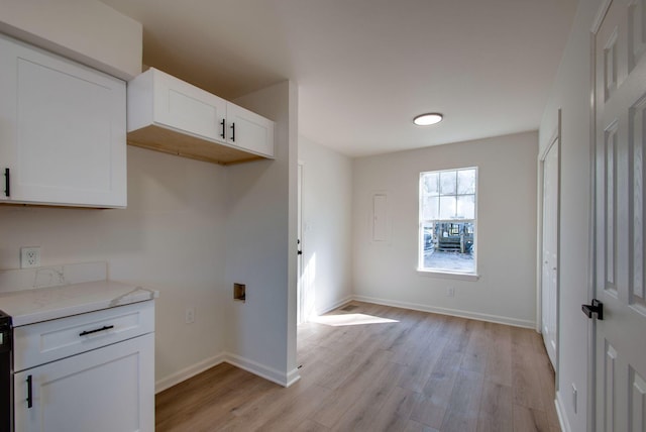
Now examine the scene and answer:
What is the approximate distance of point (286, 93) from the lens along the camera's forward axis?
7.97 feet

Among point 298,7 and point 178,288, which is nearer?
point 298,7

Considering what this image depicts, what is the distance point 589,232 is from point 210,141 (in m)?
2.19

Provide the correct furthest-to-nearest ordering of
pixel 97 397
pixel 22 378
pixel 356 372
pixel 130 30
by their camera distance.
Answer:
1. pixel 356 372
2. pixel 130 30
3. pixel 97 397
4. pixel 22 378

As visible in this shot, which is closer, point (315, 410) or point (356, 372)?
point (315, 410)

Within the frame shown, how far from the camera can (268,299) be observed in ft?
8.20

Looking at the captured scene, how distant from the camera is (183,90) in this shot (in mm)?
1786

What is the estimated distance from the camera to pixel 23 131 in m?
1.35

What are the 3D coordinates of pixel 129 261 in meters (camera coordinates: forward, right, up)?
(2.09, -1.39, -0.33)

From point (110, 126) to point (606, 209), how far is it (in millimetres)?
2430

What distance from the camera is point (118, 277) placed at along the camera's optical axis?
2.02 m

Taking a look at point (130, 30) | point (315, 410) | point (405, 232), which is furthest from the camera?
point (405, 232)

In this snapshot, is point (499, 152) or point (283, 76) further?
point (499, 152)

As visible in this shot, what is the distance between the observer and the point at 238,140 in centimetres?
216

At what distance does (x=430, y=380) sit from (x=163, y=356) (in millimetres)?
2221

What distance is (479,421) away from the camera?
1973mm

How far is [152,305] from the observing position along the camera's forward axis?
1623 millimetres

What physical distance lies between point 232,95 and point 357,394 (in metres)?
2.78

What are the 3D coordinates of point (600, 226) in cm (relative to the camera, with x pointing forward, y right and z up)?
(122, 116, -4)

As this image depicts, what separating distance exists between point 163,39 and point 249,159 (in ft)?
3.38

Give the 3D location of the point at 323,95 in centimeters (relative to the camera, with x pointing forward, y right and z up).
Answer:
(269, 0, 112)

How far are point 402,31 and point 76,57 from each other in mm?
1813

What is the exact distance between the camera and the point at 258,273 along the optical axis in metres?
2.57
